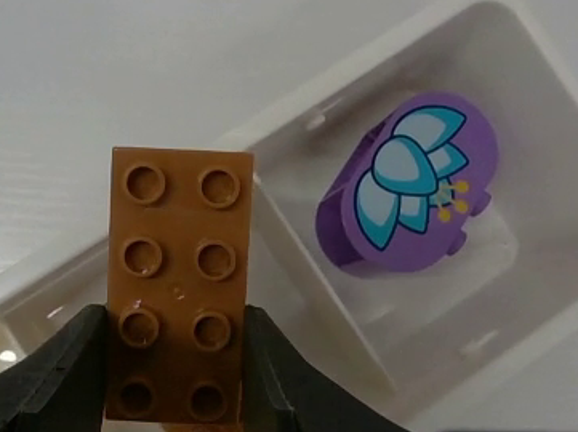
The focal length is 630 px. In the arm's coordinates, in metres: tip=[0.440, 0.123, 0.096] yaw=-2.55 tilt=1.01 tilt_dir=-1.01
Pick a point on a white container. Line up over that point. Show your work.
White container: at (425, 343)
Where the gripper would land: (173, 322)
Offset right in the picture ≈ 0.090 m
Offset up in the picture ≈ -0.006 m
Picture right, in the arm's axes = (cos(yaw), sin(yaw)) = (cos(-2.55), sin(-2.55)) = (-0.830, -0.558)
Picture up, in the arm's axes = (-sin(yaw), cos(yaw)) = (0.558, -0.830)
Move = offset right × picture right + offset up × picture up = 0.090 × (-0.830, -0.558) + (-0.006) × (0.558, -0.830) = (-0.078, -0.045) m
New position = tip + move = (0.440, 0.123) + (-0.078, -0.045) = (0.362, 0.078) m
Distance to move = √((-0.078)² + (-0.045)²) = 0.090 m
Lined up to begin with (within 0.02 m)? 0.090 ≥ 0.02, so no
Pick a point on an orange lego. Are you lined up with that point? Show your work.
Orange lego: at (178, 202)
Where the gripper would land: (173, 322)
Offset right in the picture ≈ 0.001 m
Offset up in the picture ≈ 0.026 m
Picture right, in the arm's axes = (cos(yaw), sin(yaw)) = (cos(-2.55), sin(-2.55)) = (-0.830, -0.558)
Picture up, in the arm's axes = (-sin(yaw), cos(yaw)) = (0.558, -0.830)
Move = offset right × picture right + offset up × picture up = 0.001 × (-0.830, -0.558) + 0.026 × (0.558, -0.830) = (0.014, -0.022) m
New position = tip + move = (0.440, 0.123) + (0.014, -0.022) = (0.454, 0.101) m
Distance to move = √(0.014² + (-0.022)²) = 0.026 m
Lined up (within 0.02 m)? 0.026 ≥ 0.02, so no
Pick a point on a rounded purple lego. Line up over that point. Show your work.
Rounded purple lego: at (396, 210)
Where the gripper would land: (173, 322)
Offset right in the picture ≈ 0.069 m
Offset up in the picture ≈ 0.036 m
Picture right, in the arm's axes = (cos(yaw), sin(yaw)) = (cos(-2.55), sin(-2.55)) = (-0.830, -0.558)
Picture up, in the arm's axes = (-sin(yaw), cos(yaw)) = (0.558, -0.830)
Move = offset right × picture right + offset up × picture up = 0.069 × (-0.830, -0.558) + 0.036 × (0.558, -0.830) = (-0.037, -0.068) m
New position = tip + move = (0.440, 0.123) + (-0.037, -0.068) = (0.403, 0.055) m
Distance to move = √((-0.037)² + (-0.068)²) = 0.077 m
Lined up to begin with (within 0.02 m)? 0.077 ≥ 0.02, so no
